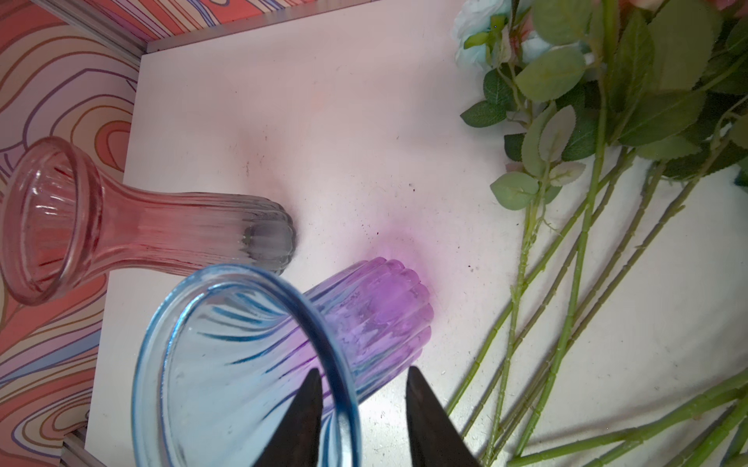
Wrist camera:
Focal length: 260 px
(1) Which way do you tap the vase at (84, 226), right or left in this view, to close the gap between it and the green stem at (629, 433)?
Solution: Right
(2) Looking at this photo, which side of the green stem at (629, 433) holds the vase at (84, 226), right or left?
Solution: Left
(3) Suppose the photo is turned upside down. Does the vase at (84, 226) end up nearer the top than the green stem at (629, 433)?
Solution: No
